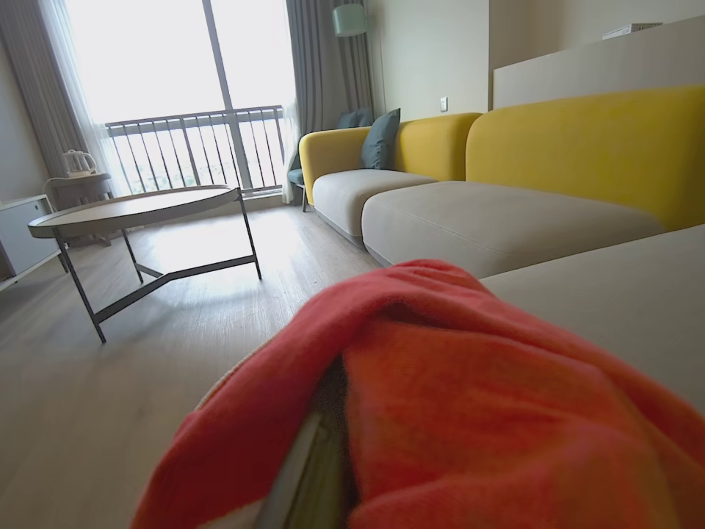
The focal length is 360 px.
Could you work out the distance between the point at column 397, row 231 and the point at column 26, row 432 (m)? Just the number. 1.2
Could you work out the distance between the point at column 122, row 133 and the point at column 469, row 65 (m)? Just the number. 3.0
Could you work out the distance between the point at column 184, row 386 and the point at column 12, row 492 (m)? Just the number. 0.4
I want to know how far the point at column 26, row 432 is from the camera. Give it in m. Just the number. 1.0
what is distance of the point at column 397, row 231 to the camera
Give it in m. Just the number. 1.3
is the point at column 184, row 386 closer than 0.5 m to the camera No.
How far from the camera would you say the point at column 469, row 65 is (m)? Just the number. 2.1
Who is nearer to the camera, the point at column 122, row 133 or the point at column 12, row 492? point at column 12, row 492
